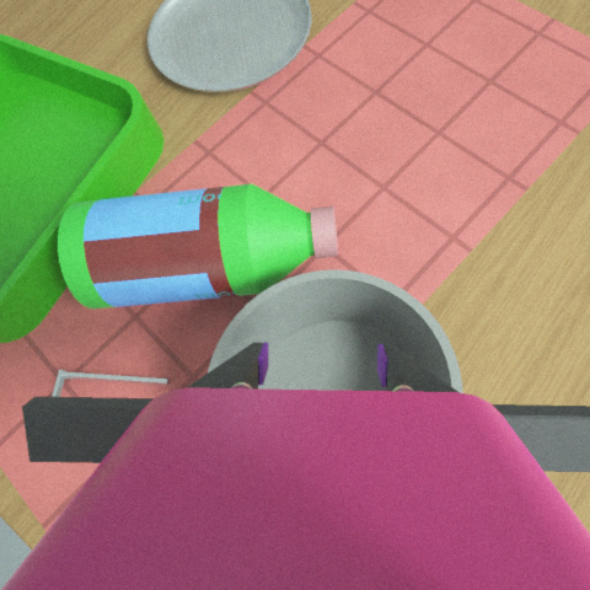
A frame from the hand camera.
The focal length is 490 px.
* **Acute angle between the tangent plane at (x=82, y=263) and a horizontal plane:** 35 deg
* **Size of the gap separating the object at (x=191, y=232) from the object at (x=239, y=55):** 10.9 centimetres
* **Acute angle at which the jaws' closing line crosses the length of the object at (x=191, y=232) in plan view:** 4 deg
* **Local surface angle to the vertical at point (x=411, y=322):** 1 deg
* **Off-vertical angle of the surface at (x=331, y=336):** 90 deg
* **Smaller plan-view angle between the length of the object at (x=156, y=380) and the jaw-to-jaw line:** 4 deg
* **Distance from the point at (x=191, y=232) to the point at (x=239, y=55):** 20.1 centimetres
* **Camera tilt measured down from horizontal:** 67 deg
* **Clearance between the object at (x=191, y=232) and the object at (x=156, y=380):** 4.0 centimetres
